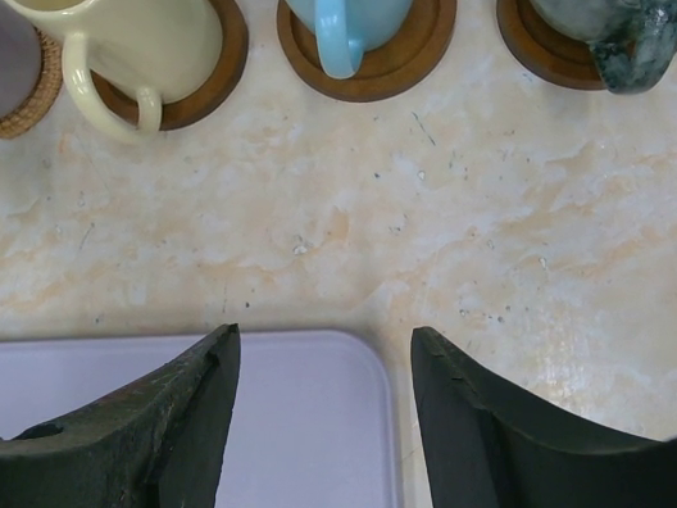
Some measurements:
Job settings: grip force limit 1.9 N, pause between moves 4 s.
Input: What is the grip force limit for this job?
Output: 1.9 N
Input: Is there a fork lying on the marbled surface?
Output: No, there is no fork on the surface.
Input: Report the depth value at the dark coaster near (371, 75). (Unit: centimeters) Digits only.
Output: 29.9
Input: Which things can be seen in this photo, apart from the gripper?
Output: Mugs, coasters, a lavender tray, a marbled tabletop
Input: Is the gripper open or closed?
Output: The gripper is open.
